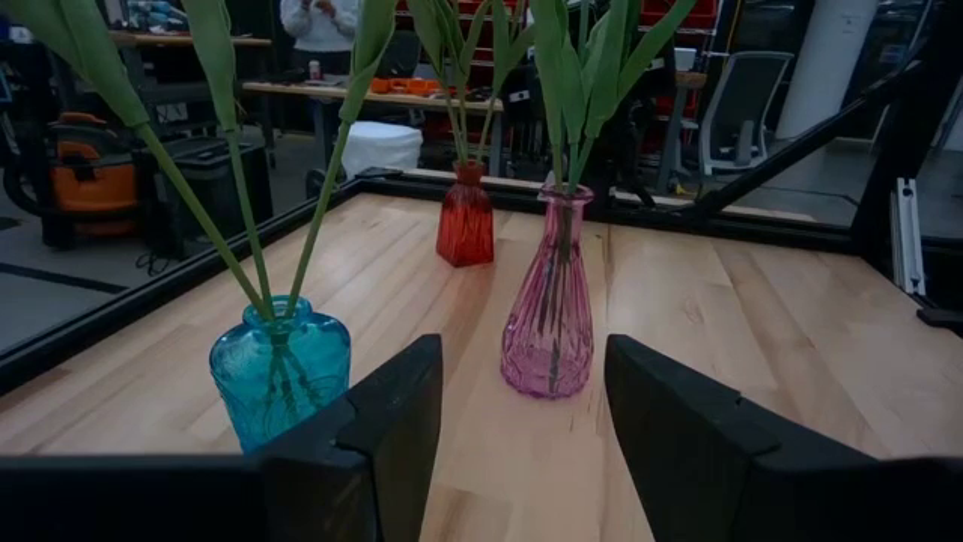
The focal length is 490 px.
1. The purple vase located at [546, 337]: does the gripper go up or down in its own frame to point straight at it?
down
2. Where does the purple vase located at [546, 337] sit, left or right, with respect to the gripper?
right
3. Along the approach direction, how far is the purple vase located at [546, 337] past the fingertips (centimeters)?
approx. 20.2cm
